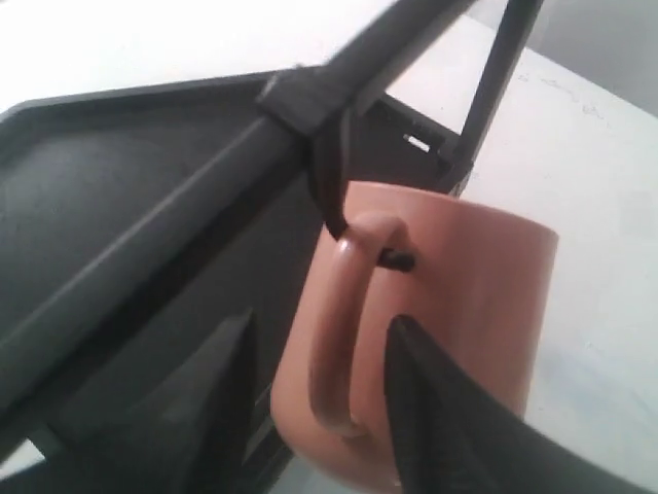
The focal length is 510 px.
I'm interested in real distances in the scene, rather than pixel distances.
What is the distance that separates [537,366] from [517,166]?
187 mm

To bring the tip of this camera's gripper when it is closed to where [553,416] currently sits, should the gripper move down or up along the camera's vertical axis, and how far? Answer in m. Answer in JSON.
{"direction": "down", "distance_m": 0.109}

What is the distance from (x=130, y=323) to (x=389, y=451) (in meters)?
0.086

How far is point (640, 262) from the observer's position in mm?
431

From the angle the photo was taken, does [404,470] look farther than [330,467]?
No

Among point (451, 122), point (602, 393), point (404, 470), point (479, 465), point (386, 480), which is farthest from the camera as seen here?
point (451, 122)

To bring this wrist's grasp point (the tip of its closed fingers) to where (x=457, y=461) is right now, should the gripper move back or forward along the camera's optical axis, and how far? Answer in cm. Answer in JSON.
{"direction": "back", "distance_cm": 4.6}

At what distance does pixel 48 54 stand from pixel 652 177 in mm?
652

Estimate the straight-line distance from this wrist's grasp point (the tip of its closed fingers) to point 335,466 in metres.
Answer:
0.038

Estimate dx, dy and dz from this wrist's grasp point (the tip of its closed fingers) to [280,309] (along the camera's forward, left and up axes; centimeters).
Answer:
(12.1, 2.2, -0.8)

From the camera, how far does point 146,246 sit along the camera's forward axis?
78 millimetres

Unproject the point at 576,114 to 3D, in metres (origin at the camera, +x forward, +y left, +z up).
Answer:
(0.508, -0.247, 0.110)

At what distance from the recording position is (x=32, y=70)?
582mm

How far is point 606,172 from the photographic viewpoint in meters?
0.474

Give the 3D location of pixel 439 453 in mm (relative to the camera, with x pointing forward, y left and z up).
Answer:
(83, -18, -37)

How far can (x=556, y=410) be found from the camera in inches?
14.93

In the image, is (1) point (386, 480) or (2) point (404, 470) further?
(1) point (386, 480)

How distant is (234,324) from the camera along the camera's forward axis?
0.111 meters

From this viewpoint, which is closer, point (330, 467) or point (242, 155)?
point (242, 155)

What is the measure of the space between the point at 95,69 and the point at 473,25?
1.410ft

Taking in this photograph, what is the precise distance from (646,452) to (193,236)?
40.9cm

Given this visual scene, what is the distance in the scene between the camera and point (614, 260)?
0.432 m

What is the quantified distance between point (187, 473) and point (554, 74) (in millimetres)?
568

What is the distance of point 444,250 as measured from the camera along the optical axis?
5.72 inches

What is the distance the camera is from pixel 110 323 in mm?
76

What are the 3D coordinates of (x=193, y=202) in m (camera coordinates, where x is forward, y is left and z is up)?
(0.079, 0.021, 0.004)

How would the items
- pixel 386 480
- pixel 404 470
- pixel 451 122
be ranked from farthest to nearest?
pixel 451 122, pixel 386 480, pixel 404 470
